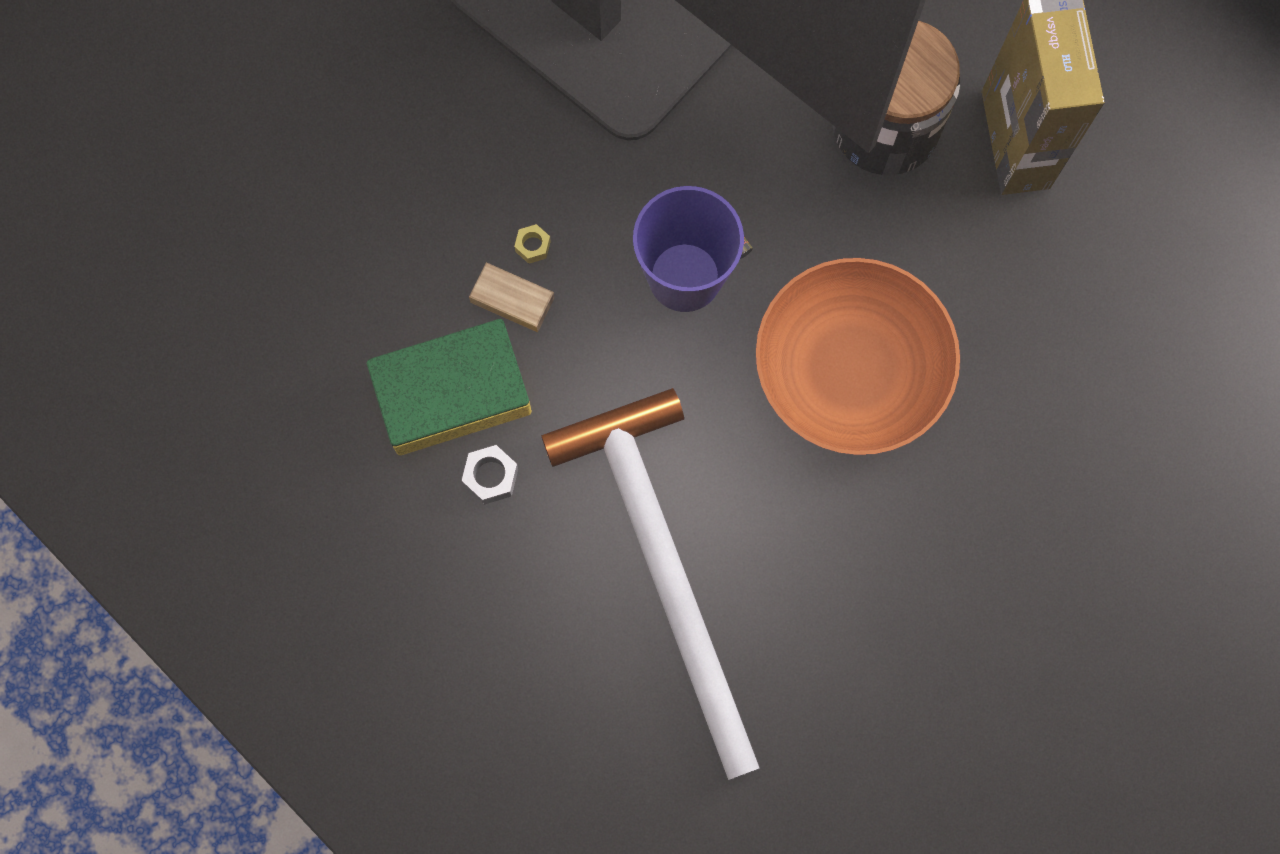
Of the point at 48,845 and the point at 966,552, the more distant from the viewpoint is the point at 48,845.
Along the camera's viewing axis, the bowl at pixel 857,356 is 4.6 feet out.
The estimated depth of the nut at pixel 528,234 from the camera is 4.7 feet.
Relative to the camera, the block at pixel 511,297 sits at a depth of 4.6 feet.
The distance between the camera and the sponge at pixel 449,387 comes out to 4.5 feet.
Taking depth into account, the nut at pixel 528,234 and the block at pixel 511,297 are 0.2 feet apart.
The 3D distance between the sponge at pixel 449,387 and the bowl at pixel 857,356 comes to 1.1 feet.
The straight-line distance between the point at 1021,61 and the point at 450,795 is 2.3 feet.
